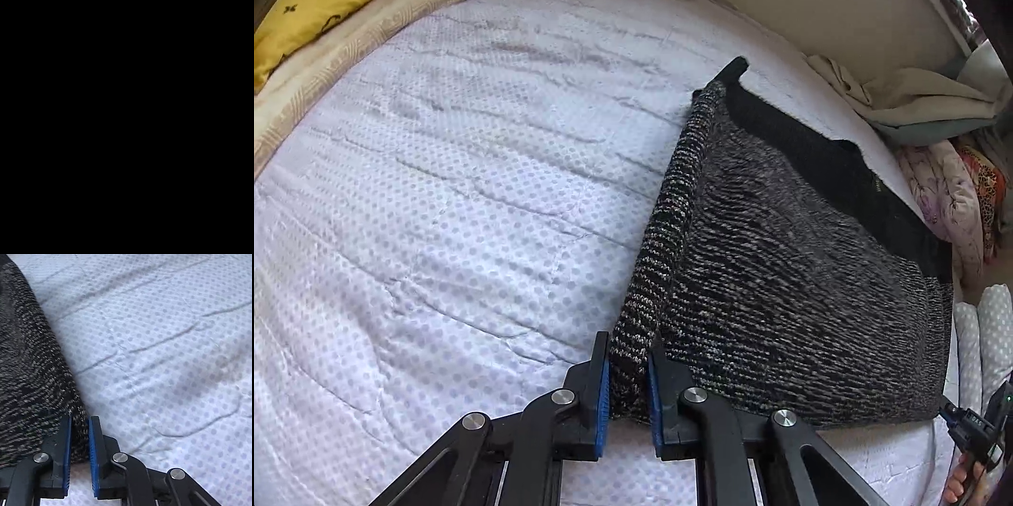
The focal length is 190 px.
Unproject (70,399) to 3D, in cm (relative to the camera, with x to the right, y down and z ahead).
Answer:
(-3.6, 1.3, 12.1)

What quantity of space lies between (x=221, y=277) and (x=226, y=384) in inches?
3.91

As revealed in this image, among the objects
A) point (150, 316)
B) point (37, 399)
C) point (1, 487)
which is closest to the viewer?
point (1, 487)

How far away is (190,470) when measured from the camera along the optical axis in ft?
0.365

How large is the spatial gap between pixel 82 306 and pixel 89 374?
0.240 feet

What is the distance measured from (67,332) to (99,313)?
0.035m

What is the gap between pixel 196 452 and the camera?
0.374 ft

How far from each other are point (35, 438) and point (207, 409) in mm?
121

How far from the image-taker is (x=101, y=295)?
171 mm

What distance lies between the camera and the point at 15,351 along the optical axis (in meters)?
0.141

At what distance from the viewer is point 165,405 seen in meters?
0.130

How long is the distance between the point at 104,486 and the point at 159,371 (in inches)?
3.57

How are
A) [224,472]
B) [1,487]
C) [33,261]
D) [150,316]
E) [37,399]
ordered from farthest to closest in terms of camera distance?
[33,261] → [150,316] → [37,399] → [224,472] → [1,487]

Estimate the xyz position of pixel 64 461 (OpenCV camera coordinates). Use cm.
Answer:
(-2.5, 3.6, 7.4)

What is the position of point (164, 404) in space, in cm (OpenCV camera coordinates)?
(2.8, 1.7, 13.0)

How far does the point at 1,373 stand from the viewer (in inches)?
5.41

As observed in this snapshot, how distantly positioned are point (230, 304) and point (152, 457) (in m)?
0.134

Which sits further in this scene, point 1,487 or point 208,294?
point 208,294

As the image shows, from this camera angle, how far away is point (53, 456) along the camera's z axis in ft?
0.248

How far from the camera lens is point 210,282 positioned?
0.143 meters

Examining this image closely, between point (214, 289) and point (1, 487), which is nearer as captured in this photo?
point (1, 487)

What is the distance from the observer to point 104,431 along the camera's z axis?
0.438 feet
